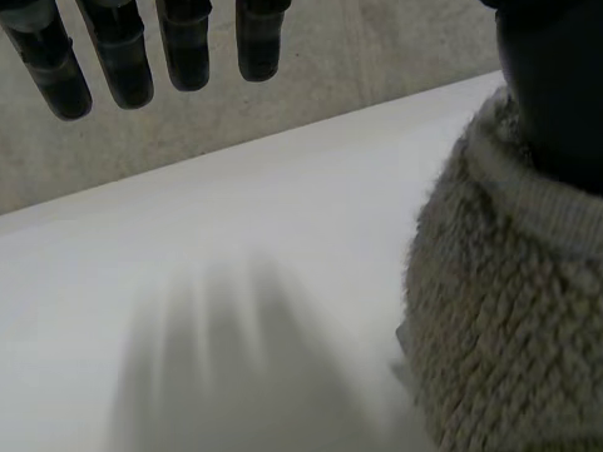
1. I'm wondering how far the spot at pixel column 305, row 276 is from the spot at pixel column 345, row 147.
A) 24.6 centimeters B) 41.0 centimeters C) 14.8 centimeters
A
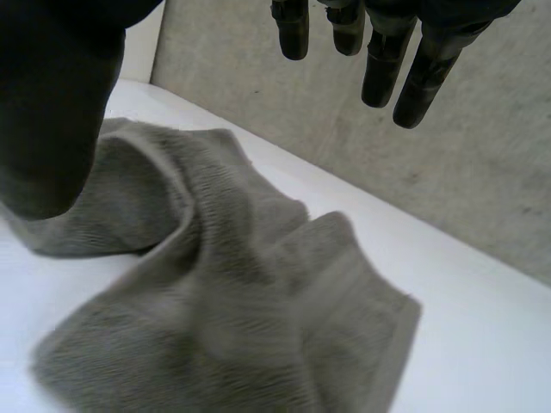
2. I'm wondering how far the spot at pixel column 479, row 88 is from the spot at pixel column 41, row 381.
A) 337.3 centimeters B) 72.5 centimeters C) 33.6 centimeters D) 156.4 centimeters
B
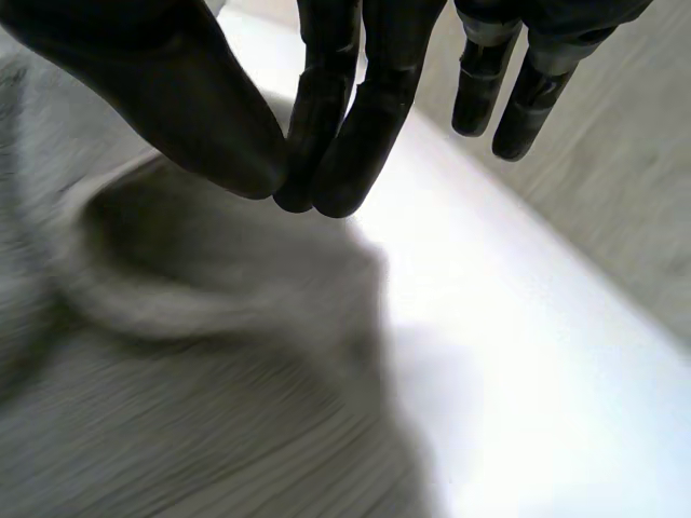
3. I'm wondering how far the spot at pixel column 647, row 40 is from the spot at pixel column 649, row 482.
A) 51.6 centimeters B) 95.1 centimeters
A
